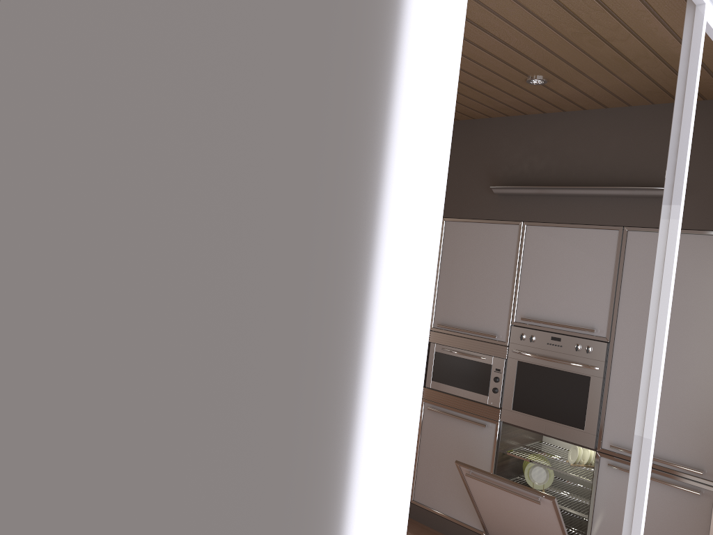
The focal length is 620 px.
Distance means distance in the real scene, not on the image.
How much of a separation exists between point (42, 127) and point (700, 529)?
3465mm

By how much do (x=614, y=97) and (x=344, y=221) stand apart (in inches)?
118

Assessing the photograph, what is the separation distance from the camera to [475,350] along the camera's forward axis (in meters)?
3.92

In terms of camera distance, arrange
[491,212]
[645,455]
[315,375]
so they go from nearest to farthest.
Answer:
[315,375] < [645,455] < [491,212]

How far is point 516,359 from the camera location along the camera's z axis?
3.72 metres

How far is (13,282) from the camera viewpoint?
0.44 metres

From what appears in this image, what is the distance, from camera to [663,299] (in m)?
1.62

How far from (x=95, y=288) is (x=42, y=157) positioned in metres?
0.11

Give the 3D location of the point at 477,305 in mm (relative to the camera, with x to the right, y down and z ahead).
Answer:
(771, 242, 3941)

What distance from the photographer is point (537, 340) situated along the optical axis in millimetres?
3632

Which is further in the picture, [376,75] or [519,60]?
[519,60]

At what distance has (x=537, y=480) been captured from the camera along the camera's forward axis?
12.5ft

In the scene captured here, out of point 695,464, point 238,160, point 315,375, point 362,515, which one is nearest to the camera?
point 238,160

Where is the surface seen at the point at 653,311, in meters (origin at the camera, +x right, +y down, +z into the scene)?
(0.79, 0.12, 1.64)

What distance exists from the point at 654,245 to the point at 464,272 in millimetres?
1176

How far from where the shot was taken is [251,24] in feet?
1.86

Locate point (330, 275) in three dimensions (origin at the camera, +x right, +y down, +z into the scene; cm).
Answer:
(-3, 1, 67)

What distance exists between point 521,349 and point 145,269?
11.2ft

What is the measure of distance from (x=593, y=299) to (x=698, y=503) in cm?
112

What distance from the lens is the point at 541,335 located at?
362cm

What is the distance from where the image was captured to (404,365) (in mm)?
828

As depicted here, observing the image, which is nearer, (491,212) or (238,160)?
(238,160)

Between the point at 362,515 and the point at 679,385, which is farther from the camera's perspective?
the point at 679,385
